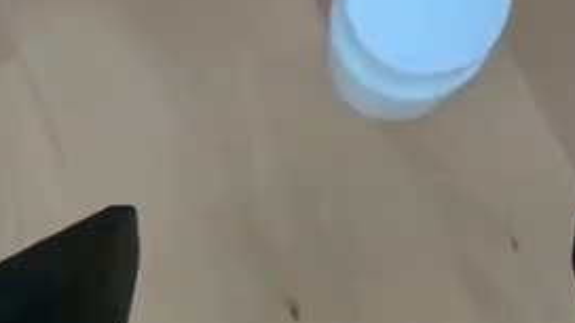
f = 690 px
Where along the depth axis is the spot at pixel column 117, row 283, counting from the camera? Roughly is fine.
=> approx. 0.10 meters
Now find how far the spot at pixel column 20, row 201 is from the spot at pixel column 434, row 203. Roughly is fine.
=> approx. 0.13 meters
how far away is the spot at pixel column 79, row 129 from the camera in this shot
Roughly is fine.
=> approx. 0.22 meters
From where this photo was taken, how far away is the spot at pixel column 20, row 201? Roughly is fine.
=> approx. 0.22 meters
How far into the scene is the spot at pixel column 489, row 161, counting from the camera? Roughly is fine.
=> approx. 0.21 meters
